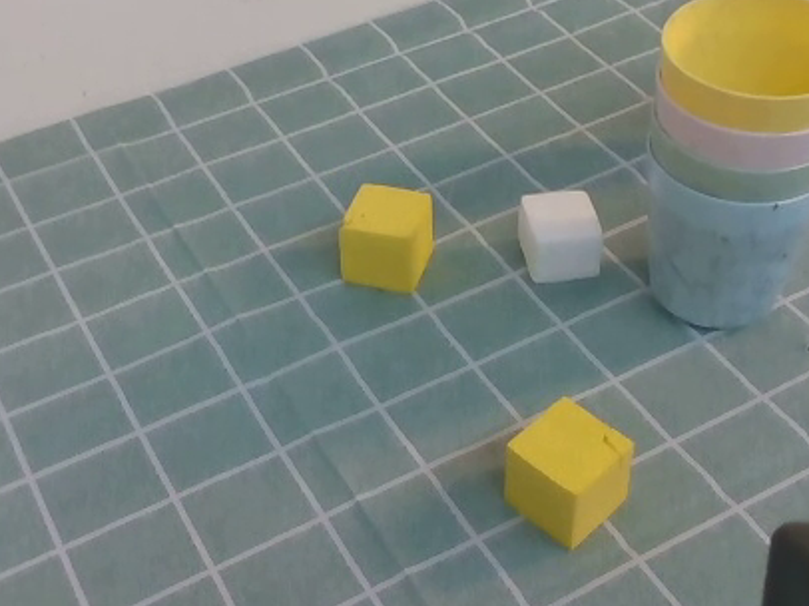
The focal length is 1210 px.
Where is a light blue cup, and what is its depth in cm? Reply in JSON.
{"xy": [722, 256], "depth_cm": 51.2}
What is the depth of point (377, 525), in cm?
49.0
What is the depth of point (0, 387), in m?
0.556
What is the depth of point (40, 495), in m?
0.509
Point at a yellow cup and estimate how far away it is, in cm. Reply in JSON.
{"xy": [758, 60], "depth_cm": 50.7}
